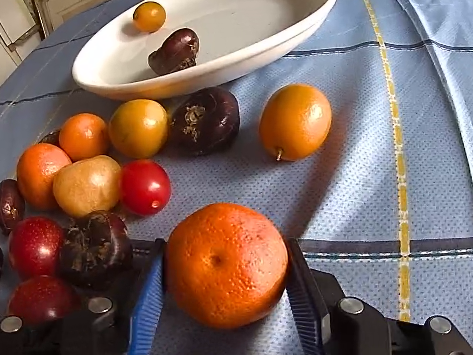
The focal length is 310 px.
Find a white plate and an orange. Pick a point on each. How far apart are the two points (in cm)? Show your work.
White plate: at (249, 17), depth ≈ 28.5 cm
Orange: at (226, 253), depth ≈ 9.8 cm
Offset across the image ≈ 18.0 cm
Depth offset = 28.5 − 9.8 = 18.7 cm
Total distance = √(offset across the image² + depth offset²) = √(18.0² + 18.7²) = 26.0 cm
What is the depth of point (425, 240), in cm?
11.3
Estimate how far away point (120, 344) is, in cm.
6.5
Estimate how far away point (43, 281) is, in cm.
11.9
